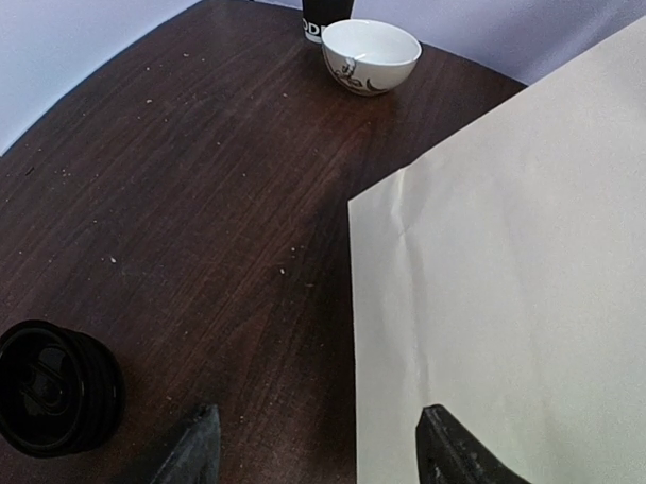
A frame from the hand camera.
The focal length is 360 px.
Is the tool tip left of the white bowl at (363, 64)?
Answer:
Yes
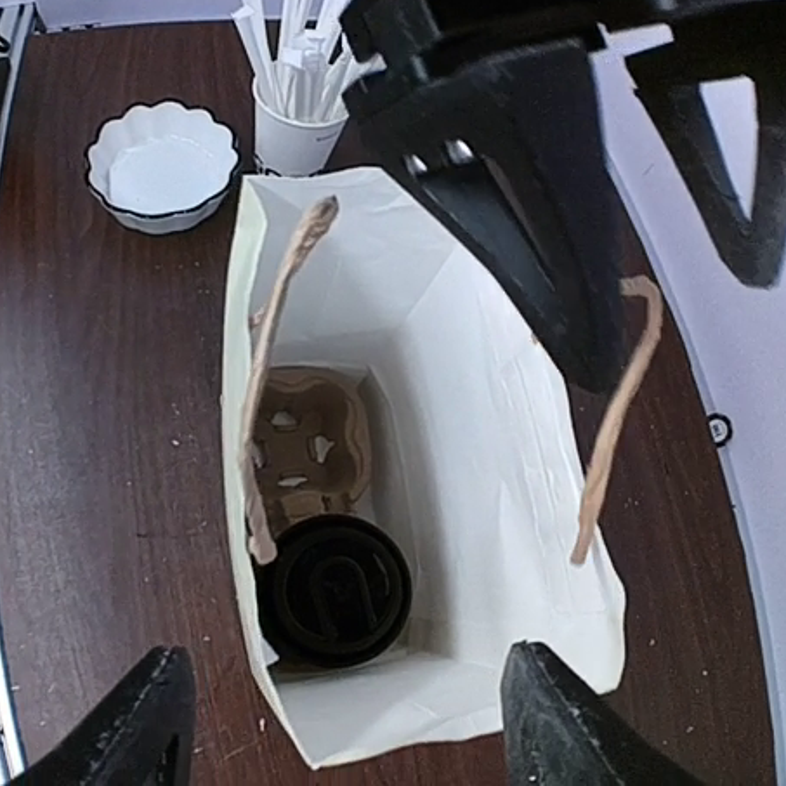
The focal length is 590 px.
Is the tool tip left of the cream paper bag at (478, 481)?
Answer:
Yes
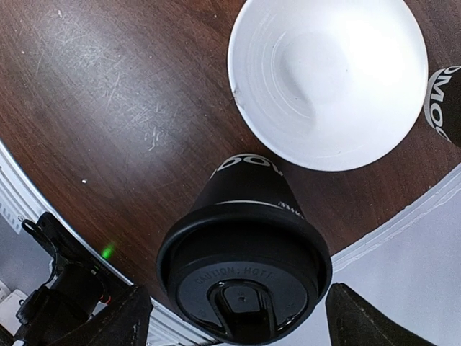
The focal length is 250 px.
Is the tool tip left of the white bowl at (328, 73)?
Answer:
Yes
